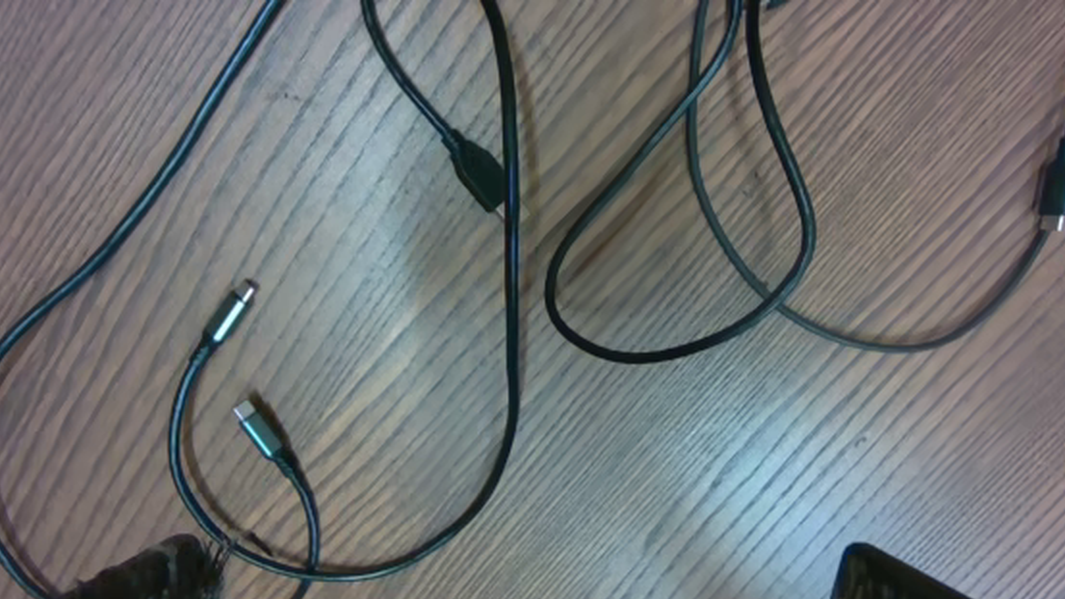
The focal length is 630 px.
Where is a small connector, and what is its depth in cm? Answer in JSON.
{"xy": [233, 307], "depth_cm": 27.3}
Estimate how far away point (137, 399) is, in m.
0.288
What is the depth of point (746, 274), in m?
0.287
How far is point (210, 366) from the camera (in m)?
0.286
